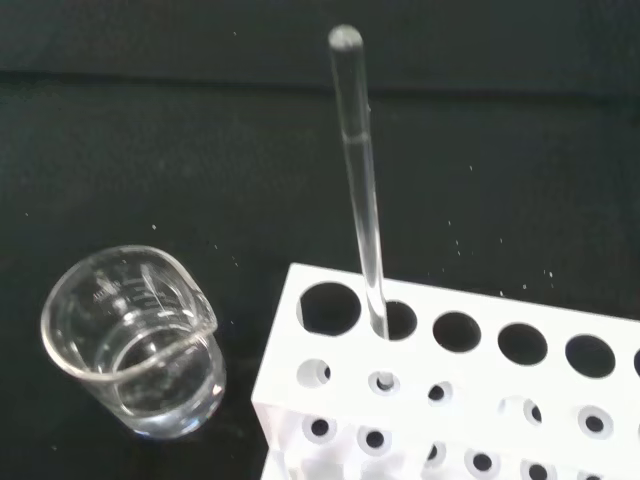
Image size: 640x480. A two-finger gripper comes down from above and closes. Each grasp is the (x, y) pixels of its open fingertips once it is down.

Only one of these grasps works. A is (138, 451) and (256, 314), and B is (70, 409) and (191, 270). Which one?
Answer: B

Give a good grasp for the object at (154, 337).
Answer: [[50, 392], [216, 284]]

